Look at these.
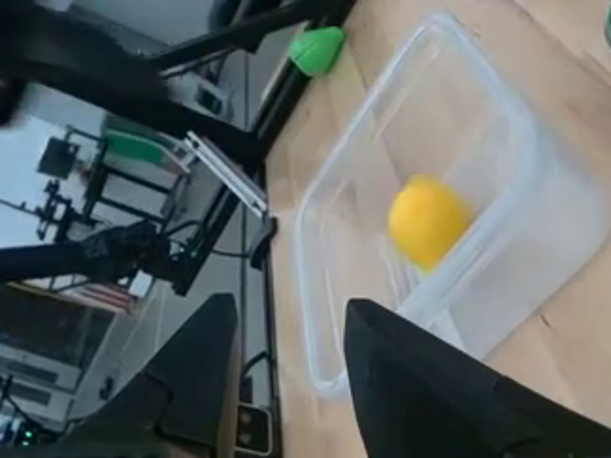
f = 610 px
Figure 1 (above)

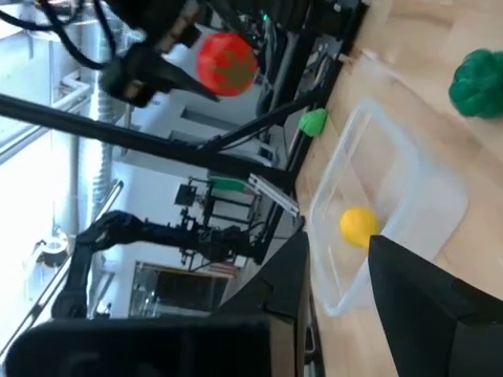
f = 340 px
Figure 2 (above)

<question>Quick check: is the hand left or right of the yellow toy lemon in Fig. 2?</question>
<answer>Left.</answer>
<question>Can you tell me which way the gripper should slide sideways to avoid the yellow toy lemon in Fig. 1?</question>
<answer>Left.</answer>
